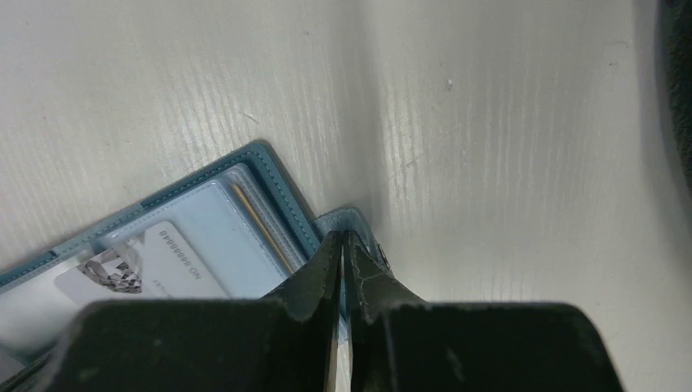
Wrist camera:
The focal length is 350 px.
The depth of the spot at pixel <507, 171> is 14.5 centimetres.
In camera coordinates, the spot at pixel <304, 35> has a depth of 12.4 centimetres.
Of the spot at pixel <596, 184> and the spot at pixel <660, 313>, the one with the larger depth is the spot at pixel <660, 313>.
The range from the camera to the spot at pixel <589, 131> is 13.9 centimetres.
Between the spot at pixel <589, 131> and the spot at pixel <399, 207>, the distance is 8.1 centimetres.
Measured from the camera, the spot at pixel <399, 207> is 14.9 centimetres away.
